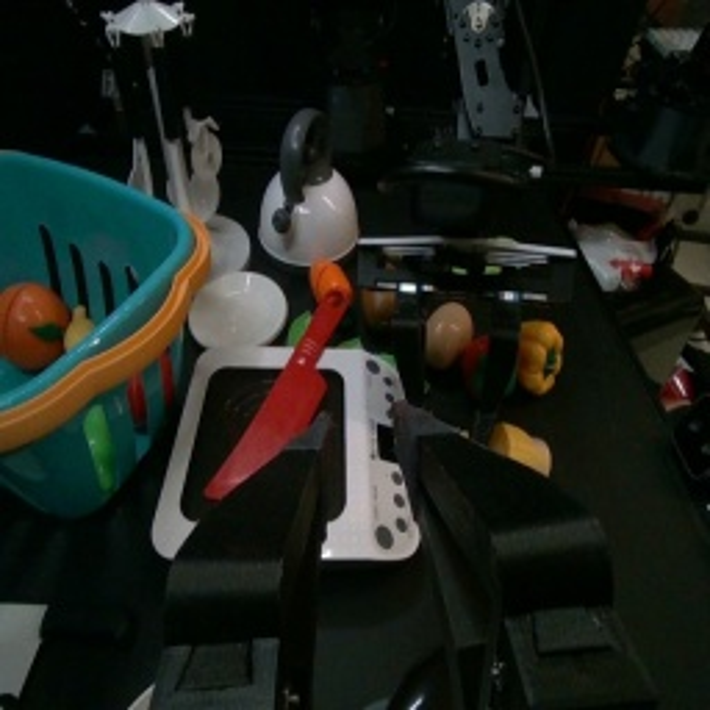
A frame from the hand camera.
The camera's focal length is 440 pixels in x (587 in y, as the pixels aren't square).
Which object has the greater depth, the red knife @ (x=278, y=434) or the kettle @ (x=306, y=195)? kettle
which one is more distant the spot at (x=167, y=287) or the spot at (x=284, y=381) spot at (x=284, y=381)
Does the scale @ (x=350, y=456) sit beyond the 100 millimeters mark from the camera? yes
How far does the spot at (x=217, y=581) lie from the point of view of this shot? (in millimetres) Digits only. 70
